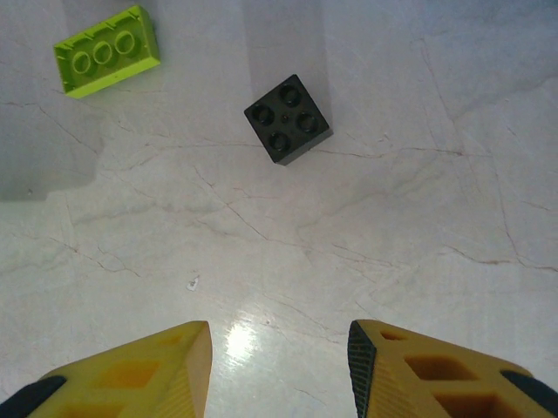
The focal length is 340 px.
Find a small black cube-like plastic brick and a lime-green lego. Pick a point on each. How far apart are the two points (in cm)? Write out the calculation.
Small black cube-like plastic brick: at (285, 117), depth ≈ 16.3 cm
Lime-green lego: at (117, 48), depth ≈ 19.5 cm
Gap across the image ≈ 10.7 cm
Depth gap = 19.5 - 16.3 = 3.2 cm
Total distance = √(gap across the image² + depth gap²) = √(10.7² + 3.2²) = 11.2 cm
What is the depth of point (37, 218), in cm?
23.5
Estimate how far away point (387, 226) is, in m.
0.173
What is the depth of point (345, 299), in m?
0.181
